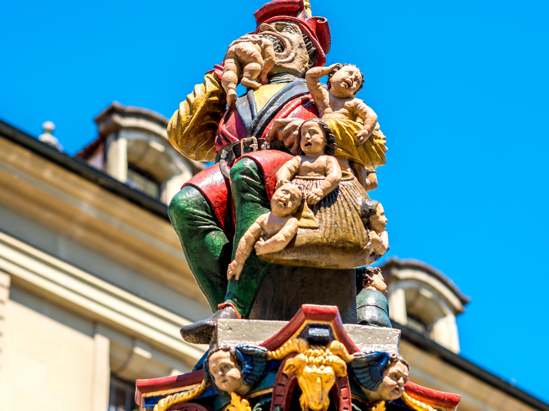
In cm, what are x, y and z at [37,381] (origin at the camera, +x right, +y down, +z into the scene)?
(-342, 254, 3372)

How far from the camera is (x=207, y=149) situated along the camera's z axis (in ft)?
37.8

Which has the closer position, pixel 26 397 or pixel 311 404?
pixel 311 404

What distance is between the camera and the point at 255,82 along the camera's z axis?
443 inches

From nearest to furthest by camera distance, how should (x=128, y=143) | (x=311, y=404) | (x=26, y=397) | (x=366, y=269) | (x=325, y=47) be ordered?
(x=311, y=404) → (x=366, y=269) → (x=325, y=47) → (x=26, y=397) → (x=128, y=143)

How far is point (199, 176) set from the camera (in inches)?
419

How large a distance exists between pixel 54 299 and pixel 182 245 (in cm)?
2511

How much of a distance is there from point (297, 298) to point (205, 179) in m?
1.09

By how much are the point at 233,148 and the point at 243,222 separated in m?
0.90

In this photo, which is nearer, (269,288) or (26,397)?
(269,288)

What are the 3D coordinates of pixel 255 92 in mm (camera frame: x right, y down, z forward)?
(-89, -535, 11086)

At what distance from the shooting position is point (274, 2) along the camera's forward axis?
12.2m

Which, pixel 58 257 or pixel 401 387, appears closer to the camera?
pixel 401 387

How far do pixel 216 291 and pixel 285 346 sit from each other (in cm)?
145

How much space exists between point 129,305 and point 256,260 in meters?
27.0

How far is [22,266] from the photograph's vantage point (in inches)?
1379

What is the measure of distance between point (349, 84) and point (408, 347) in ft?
102

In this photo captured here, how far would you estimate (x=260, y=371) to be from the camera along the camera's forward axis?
29.2ft

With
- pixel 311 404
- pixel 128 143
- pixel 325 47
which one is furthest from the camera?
pixel 128 143

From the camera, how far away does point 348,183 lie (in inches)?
389

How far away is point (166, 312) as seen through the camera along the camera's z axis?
3706 centimetres

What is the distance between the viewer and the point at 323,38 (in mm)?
12405

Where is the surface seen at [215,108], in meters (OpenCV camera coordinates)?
(-0.29, -0.47, 11.41)
